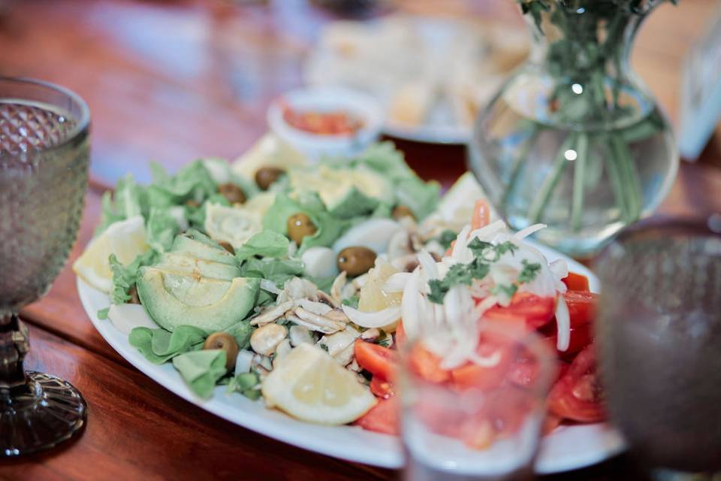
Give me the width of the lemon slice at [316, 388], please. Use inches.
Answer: 1.5 inches.
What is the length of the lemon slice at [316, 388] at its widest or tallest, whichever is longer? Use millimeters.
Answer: 59 millimeters.
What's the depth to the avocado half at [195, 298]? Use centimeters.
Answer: 77.1 centimeters.
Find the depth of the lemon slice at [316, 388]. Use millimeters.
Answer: 719 millimeters.
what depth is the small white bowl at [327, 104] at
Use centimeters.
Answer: 118.5 centimeters.
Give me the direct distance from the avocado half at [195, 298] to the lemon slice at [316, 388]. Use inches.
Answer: 4.0 inches.
